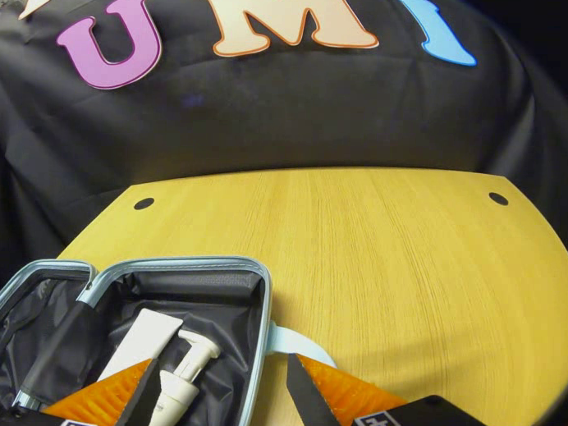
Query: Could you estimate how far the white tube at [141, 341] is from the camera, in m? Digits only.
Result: 0.242
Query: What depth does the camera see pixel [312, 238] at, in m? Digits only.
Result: 0.442
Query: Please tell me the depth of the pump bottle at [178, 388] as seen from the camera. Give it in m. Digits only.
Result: 0.187
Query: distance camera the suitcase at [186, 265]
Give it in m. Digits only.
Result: 0.305
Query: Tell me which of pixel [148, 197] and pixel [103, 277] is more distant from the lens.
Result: pixel [148, 197]
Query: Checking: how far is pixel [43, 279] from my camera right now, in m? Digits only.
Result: 0.316
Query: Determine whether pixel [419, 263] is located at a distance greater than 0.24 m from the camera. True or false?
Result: True
